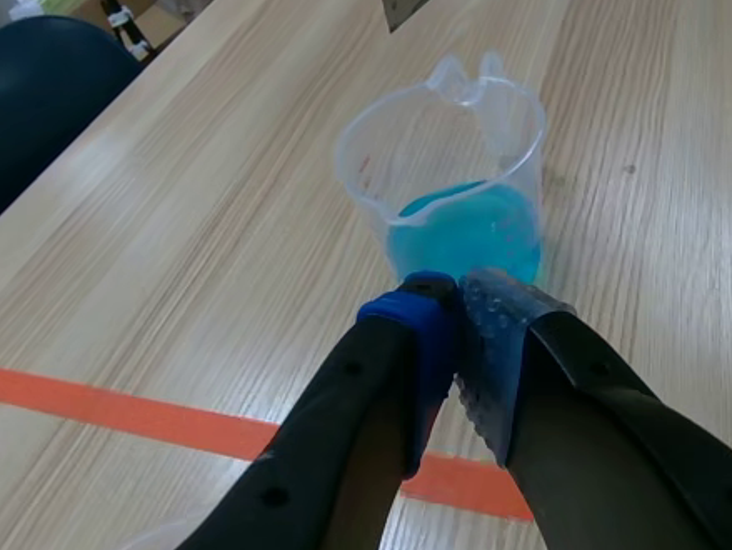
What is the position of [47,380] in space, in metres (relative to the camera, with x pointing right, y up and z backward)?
(-0.181, -0.060, -0.383)

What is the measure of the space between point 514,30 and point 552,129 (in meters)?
0.135

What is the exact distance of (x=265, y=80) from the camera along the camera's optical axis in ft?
1.832

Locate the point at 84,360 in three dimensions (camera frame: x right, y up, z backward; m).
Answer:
(-0.162, -0.049, -0.386)

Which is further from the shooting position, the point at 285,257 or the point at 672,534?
the point at 285,257

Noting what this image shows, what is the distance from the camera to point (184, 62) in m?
0.636

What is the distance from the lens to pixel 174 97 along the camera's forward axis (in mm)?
590

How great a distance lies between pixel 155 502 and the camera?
0.999 feet

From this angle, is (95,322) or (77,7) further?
(77,7)

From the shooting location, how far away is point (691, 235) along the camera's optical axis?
31.3cm

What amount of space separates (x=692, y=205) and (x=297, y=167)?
9.98 inches

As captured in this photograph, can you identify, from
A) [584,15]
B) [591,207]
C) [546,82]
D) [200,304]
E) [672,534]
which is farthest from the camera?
[584,15]

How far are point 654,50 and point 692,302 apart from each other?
0.219 metres

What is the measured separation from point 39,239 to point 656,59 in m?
0.452

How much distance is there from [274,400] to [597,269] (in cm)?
17.1

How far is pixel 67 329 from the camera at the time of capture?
1.345ft

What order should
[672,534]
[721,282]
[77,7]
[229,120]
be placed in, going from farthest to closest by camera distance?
[77,7] → [229,120] → [721,282] → [672,534]

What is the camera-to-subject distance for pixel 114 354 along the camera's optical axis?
0.382 meters

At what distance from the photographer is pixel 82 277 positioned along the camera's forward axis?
443mm

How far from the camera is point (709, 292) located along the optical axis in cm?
28.8

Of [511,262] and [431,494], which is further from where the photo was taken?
[511,262]

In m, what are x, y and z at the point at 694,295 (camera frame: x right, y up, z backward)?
(0.149, -0.010, -0.289)

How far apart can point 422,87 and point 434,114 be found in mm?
15
